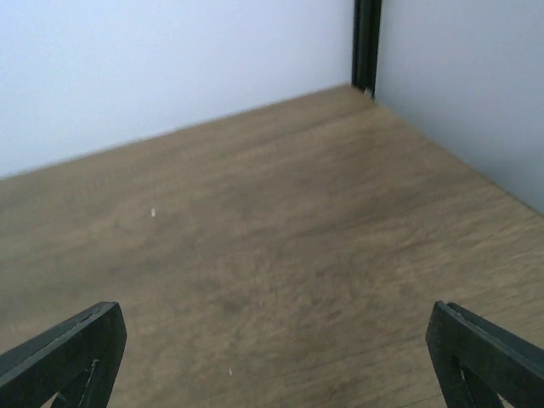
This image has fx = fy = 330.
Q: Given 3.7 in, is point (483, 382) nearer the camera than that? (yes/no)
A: yes
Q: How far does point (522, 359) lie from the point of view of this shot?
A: It's roughly 6.3 cm from the lens.
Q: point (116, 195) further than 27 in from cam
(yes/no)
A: no
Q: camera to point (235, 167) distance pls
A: Estimated at 36.9 cm.
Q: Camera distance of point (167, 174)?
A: Looks like 37.7 cm.
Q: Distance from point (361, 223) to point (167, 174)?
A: It's about 22.3 cm.
